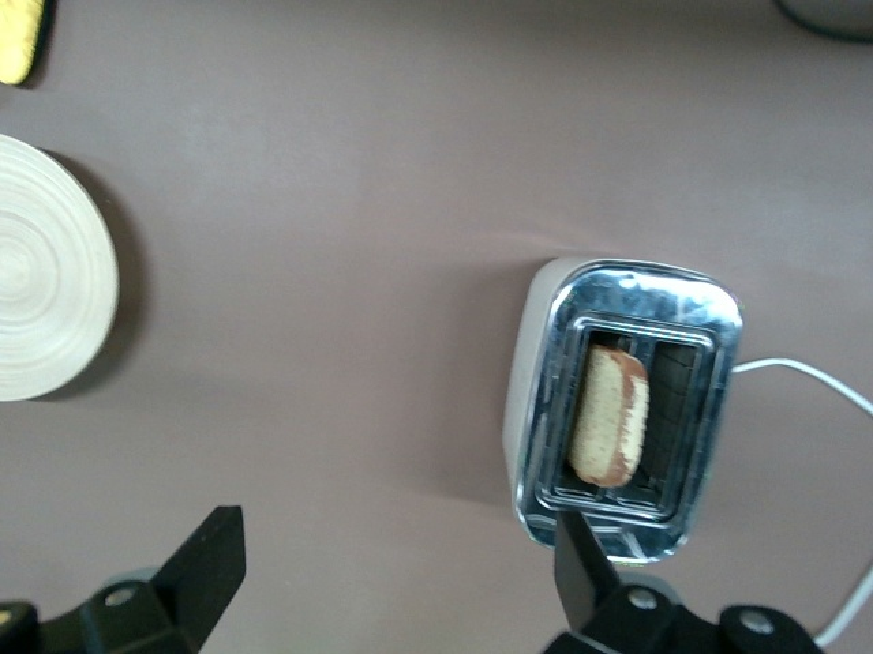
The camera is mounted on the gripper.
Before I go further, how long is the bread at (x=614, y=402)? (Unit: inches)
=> 4.1
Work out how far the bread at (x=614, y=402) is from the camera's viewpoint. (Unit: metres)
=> 0.391
